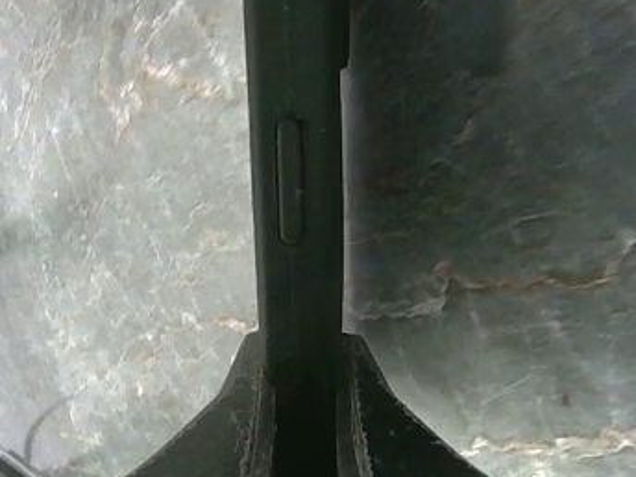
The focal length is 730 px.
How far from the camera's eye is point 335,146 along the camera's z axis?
0.318 feet

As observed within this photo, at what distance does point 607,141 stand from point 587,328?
37mm

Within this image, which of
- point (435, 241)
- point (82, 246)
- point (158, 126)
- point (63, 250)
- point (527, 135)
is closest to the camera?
point (527, 135)

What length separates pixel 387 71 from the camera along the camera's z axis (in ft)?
0.51

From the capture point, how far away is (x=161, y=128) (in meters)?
0.24

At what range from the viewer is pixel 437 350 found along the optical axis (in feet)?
0.57

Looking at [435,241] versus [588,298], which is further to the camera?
[435,241]

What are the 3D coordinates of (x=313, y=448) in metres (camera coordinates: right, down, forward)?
(-0.001, 0.033, 0.114)

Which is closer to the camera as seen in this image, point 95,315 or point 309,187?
point 309,187

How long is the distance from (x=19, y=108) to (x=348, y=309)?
0.697 feet

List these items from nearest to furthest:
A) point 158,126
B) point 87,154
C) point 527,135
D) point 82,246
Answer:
1. point 527,135
2. point 158,126
3. point 87,154
4. point 82,246

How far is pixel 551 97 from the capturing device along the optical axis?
12.9cm

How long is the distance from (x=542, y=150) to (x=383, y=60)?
0.136 feet

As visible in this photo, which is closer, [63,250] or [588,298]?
[588,298]

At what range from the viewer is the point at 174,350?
0.29m

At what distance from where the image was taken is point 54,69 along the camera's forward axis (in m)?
0.29

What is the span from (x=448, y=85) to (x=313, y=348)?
0.215 feet

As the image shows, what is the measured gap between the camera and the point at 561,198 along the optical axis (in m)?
0.13

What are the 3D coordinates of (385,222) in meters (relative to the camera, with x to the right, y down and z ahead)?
(0.016, -0.004, 0.172)

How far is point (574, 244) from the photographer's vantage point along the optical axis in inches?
5.32

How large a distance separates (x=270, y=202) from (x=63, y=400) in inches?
15.04

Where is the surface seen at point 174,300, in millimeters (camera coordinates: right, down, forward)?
(-54, 23, 273)

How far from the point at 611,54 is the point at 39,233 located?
0.31 metres
